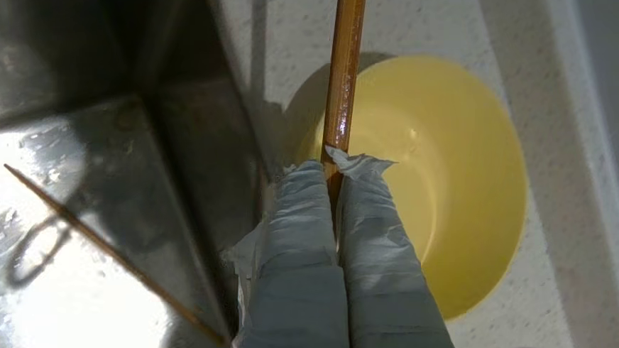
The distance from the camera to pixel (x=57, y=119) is 38.2 cm.
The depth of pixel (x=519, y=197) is 23.8 cm.
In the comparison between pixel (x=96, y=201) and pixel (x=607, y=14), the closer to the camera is pixel (x=607, y=14).
